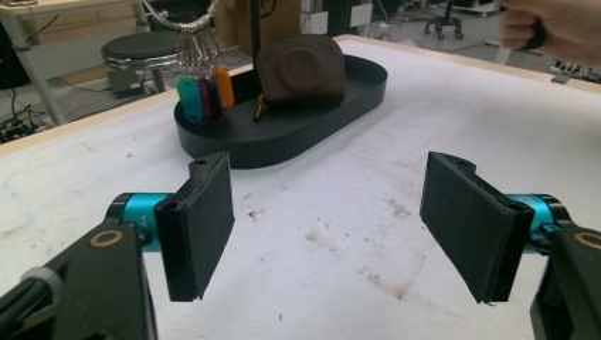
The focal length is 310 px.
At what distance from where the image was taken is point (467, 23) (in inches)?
139.63

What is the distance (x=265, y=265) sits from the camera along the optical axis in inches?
8.00

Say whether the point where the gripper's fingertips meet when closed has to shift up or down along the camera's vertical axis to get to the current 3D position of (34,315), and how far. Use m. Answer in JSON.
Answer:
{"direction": "down", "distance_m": 0.020}

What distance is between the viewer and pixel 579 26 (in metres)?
0.30

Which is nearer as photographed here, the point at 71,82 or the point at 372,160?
the point at 372,160

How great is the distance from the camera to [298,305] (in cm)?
18.1

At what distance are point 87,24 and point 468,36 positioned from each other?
127.97 inches

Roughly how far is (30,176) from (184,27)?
198 millimetres

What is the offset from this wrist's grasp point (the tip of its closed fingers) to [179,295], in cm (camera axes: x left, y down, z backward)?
(4.1, 2.5, 3.5)

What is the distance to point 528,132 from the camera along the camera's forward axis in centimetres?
34.5

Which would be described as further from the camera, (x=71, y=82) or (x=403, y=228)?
(x=71, y=82)

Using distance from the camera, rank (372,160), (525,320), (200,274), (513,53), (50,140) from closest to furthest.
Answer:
(200,274) → (525,320) → (372,160) → (50,140) → (513,53)

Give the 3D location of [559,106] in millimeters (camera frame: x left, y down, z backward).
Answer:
(-338, -83, -399)

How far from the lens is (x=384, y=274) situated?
198 millimetres

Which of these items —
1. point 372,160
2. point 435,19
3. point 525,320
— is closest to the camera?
point 525,320

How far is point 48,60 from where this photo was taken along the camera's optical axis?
1.38 metres

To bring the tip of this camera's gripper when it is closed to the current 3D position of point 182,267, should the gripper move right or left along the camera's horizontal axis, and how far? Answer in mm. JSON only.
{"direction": "left", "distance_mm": 39}

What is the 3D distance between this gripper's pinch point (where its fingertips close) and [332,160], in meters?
0.19

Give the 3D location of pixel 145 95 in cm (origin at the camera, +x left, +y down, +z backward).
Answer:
(97.9, -47.0, -192.8)

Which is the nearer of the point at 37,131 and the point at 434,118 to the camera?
the point at 434,118

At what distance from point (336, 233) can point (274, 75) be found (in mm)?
222

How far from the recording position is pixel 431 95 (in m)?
0.42

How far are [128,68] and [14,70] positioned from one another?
162.0 cm

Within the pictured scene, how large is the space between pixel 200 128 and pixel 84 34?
1569 millimetres

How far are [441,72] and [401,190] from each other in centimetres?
32.3

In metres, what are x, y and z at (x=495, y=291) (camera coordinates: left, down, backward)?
(-0.048, 0.030, -0.075)

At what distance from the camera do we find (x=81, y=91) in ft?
6.45
